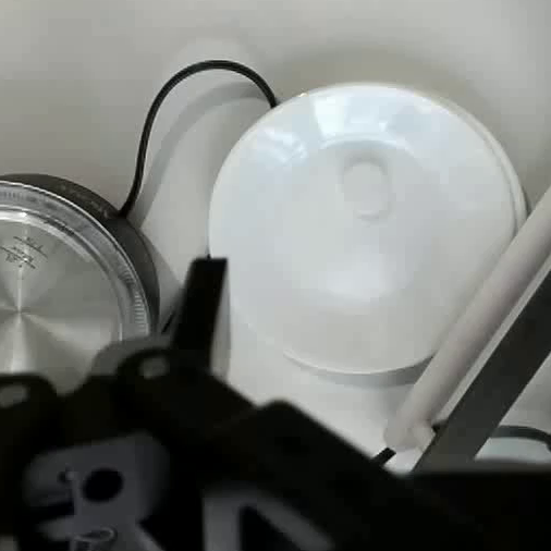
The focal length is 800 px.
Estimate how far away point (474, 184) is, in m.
0.44
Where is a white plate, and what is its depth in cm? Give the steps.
Pixel: (366, 185)
Opposite edges: (270, 341), (437, 98)
Size in the image = √((437 − 270)² + (341 − 98)²) = 295 px
True size ≈ 17.3 cm
Distance from the camera = focal length × true size / size in the image = 800 × 17.3 / 295 = 46.9 cm
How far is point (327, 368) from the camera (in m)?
0.48
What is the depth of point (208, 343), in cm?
12.4
